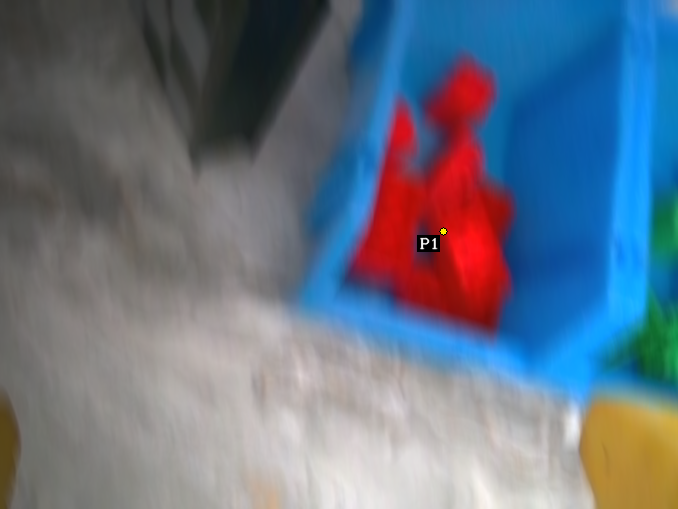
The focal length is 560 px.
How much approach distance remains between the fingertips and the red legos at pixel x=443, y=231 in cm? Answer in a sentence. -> Counting only the direction the gripper points, the red legos at pixel x=443, y=231 is ahead of the jaw tips by 23.4 centimeters.
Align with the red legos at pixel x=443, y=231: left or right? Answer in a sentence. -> The red legos at pixel x=443, y=231 lies to the gripper's right.
